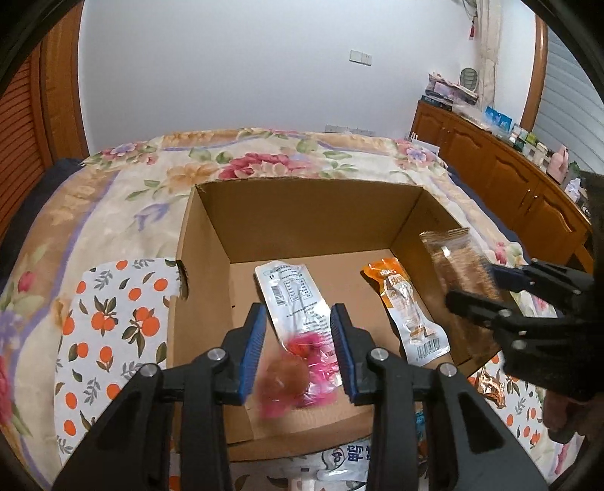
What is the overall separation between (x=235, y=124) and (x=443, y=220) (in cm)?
149.9

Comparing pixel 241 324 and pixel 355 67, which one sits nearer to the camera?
pixel 241 324

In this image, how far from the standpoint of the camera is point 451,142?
4.096 feet

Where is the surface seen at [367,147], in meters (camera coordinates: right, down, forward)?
(0.254, -0.389, 0.783)

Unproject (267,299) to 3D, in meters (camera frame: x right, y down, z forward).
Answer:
(-0.038, 0.056, 0.263)

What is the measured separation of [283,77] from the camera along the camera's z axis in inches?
47.11

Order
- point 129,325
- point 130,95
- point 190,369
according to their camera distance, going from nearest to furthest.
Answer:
point 190,369 → point 129,325 → point 130,95

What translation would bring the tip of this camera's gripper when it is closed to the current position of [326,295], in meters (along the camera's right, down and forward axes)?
(0.034, 0.022, 0.165)

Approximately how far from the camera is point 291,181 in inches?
9.79

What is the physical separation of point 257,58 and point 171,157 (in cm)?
103.9

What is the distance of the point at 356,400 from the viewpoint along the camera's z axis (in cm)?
6.4

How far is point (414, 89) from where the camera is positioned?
1.35 meters

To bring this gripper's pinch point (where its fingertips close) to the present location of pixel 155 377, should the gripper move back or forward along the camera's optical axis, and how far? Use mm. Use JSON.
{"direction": "back", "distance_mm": 71}

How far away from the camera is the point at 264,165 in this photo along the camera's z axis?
60.1 centimetres

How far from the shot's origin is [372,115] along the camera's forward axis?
1.51 metres

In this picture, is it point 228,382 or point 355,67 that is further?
point 355,67

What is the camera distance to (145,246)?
340 millimetres

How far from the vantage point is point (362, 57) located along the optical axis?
1152 mm

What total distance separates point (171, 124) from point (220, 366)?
166.2 centimetres

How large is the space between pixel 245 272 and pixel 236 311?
0.193 ft

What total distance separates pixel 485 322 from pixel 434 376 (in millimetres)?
75

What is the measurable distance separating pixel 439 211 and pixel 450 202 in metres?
0.46

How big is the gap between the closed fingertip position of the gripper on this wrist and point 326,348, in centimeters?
11.4

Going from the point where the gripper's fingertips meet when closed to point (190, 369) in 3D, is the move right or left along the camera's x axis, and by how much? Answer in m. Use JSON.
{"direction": "left", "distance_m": 0.037}

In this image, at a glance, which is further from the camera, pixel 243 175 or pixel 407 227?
pixel 243 175

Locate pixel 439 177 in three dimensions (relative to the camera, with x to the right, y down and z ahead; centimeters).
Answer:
(54.5, -28.8, 75.7)

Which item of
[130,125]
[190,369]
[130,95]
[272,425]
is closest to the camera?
[190,369]
